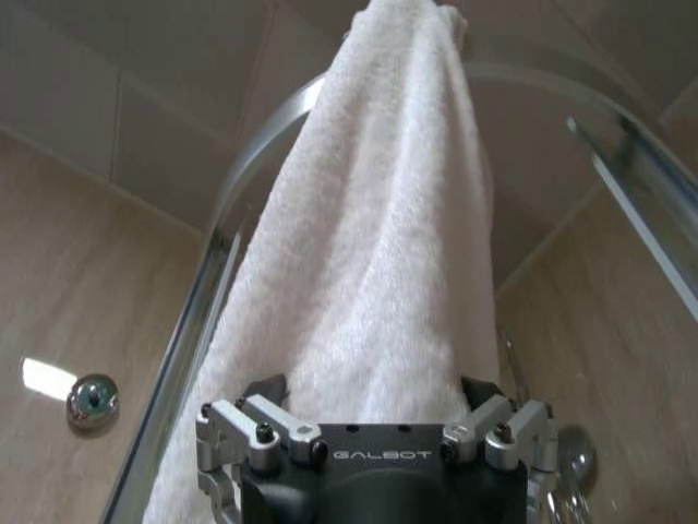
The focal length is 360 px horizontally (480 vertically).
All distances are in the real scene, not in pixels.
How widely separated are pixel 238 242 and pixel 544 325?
0.792m

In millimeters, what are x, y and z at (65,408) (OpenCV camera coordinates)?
(-584, 209, 713)

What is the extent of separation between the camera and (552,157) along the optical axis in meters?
0.871

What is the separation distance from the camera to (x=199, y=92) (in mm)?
859

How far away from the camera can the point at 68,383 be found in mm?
735

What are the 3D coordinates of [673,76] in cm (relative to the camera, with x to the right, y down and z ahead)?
(64.6, -29.5, 73.4)

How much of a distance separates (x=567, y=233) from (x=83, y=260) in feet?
4.076

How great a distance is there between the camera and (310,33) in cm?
78.2

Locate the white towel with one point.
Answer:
[376,239]

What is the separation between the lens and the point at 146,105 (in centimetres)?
88.1

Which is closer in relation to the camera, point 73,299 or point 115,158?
point 73,299

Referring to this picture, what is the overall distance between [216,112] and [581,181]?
0.923 meters

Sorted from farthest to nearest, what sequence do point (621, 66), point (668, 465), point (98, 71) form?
point (98, 71) > point (621, 66) > point (668, 465)

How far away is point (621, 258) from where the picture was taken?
2.695ft

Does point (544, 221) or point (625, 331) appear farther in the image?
point (544, 221)

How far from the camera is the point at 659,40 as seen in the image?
706 mm

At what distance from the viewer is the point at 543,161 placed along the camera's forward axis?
0.876 meters

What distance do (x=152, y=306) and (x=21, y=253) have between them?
28.1 centimetres
